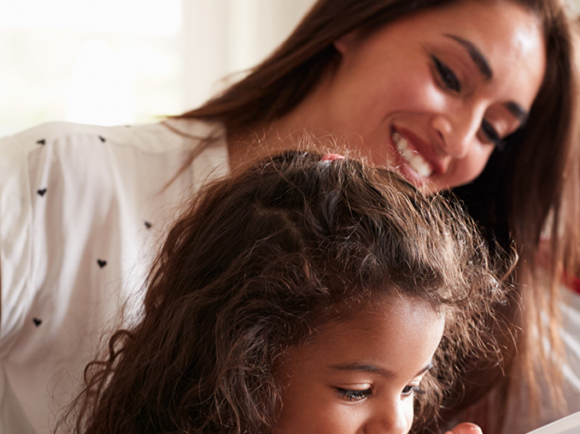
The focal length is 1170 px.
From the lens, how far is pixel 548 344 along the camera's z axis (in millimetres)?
1233

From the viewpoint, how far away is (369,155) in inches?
48.0

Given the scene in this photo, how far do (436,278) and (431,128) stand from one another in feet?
1.22

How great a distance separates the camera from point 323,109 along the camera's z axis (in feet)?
4.12

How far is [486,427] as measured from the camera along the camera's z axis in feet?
4.01

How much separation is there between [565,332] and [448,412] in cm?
19

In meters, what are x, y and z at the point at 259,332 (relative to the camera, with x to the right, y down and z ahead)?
(-0.02, 0.08, 0.83)

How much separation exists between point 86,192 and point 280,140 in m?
0.21

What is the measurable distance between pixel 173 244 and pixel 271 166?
0.33ft

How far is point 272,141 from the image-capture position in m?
1.24

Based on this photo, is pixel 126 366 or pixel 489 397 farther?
pixel 489 397

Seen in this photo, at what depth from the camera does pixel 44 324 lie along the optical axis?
113 centimetres

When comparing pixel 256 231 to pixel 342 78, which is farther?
pixel 342 78

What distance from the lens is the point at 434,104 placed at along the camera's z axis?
1205 mm

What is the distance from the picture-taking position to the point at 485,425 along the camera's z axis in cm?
122

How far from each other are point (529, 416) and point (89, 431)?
0.50 metres

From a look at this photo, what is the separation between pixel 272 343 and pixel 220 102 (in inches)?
20.7

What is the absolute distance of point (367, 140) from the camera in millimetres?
1228

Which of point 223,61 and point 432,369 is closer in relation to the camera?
point 432,369

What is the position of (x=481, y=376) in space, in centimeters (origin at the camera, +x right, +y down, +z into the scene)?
(20, 17, 121)

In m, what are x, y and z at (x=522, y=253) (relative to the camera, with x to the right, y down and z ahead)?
(0.26, 0.04, 1.27)

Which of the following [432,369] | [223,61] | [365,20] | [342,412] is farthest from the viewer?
[223,61]

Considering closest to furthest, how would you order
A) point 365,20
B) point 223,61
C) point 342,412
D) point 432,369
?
point 342,412, point 432,369, point 365,20, point 223,61
